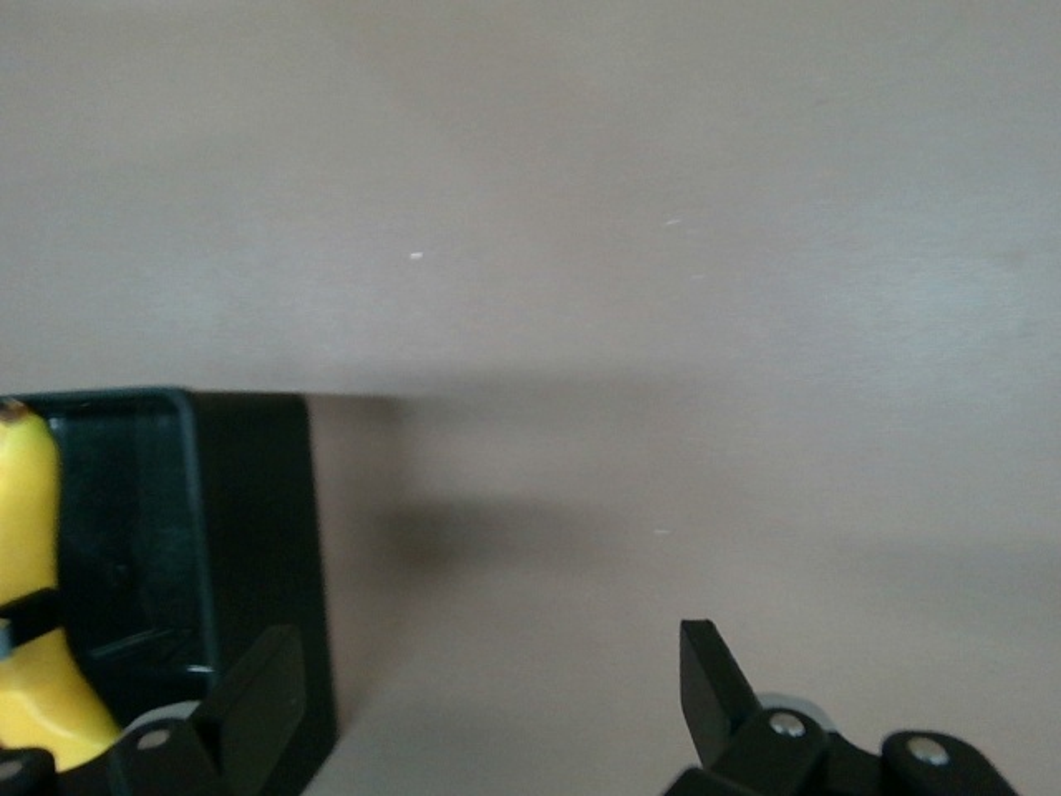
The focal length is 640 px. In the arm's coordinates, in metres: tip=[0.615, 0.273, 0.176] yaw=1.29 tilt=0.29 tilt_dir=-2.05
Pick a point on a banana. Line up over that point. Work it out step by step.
Banana: at (53, 712)
Where the gripper would land: (605, 495)
Offset right in the image: about -0.211 m
Offset up in the image: about -0.074 m
Image right, in the arm's axes = (cos(yaw), sin(yaw)) = (cos(1.29), sin(1.29)) = (0.277, 0.961)
Image up, in the arm's axes = (-sin(yaw), cos(yaw)) = (-0.961, 0.277)
Move = offset right * image right + offset up * image up = -0.211 * (0.277, 0.961) + (-0.074) * (-0.961, 0.277) = (0.013, -0.223) m
New position = tip + move = (0.615, 0.273) + (0.013, -0.223) = (0.628, 0.050) m
Distance to move = sqrt(0.013^2 + (-0.223)^2) = 0.223 m
Lined up before moving (within 0.02 m)? 0.223 >= 0.02, so no
